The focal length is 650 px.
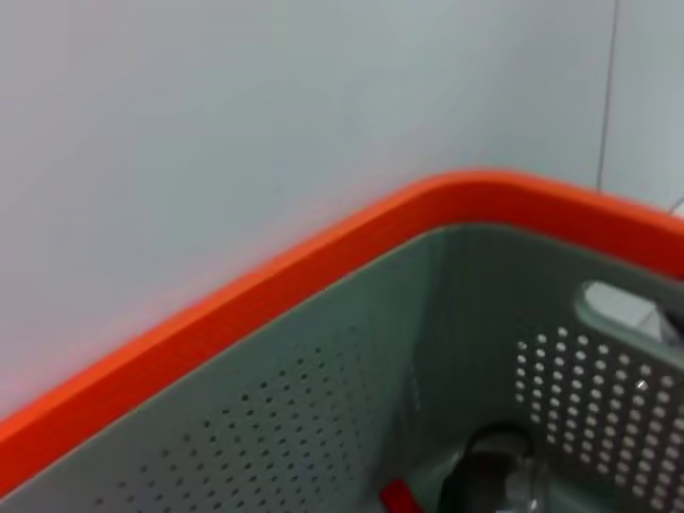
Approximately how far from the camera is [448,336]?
34.5 cm

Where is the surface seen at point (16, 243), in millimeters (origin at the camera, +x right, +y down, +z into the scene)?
(-103, -6, 211)

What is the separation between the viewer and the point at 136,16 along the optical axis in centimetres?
20.7

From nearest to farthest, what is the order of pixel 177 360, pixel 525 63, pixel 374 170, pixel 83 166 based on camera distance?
pixel 83 166
pixel 177 360
pixel 374 170
pixel 525 63

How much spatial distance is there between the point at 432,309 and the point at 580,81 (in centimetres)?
17.1

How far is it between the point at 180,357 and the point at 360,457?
0.472 ft

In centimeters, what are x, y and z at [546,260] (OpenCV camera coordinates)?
(9.5, 0.0, 29.6)

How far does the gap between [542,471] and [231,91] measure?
0.24 metres

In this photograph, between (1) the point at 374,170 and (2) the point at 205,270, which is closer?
(2) the point at 205,270

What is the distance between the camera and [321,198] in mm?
290

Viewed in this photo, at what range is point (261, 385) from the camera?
28.7 centimetres

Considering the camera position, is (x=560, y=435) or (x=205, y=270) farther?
(x=560, y=435)

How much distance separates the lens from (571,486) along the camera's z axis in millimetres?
367

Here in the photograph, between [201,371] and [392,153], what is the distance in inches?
5.26

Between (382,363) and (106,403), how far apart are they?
14.1cm

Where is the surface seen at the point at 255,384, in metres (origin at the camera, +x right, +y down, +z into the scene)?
(-0.035, 0.054, 0.285)

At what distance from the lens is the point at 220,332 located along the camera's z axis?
262 mm

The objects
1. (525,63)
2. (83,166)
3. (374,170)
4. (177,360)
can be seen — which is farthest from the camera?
(525,63)

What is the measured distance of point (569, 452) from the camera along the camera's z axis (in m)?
0.35

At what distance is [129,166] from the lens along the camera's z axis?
22.5 cm

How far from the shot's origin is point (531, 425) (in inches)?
14.16

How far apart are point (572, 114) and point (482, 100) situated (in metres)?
0.09
